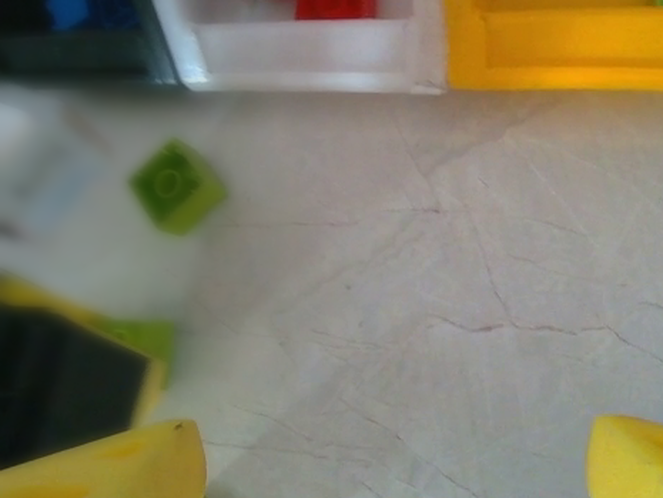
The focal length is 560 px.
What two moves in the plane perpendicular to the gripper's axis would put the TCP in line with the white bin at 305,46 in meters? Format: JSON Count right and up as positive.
{"right_m": -0.034, "up_m": 0.041}

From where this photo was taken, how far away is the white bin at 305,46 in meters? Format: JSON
{"answer_m": 0.227}

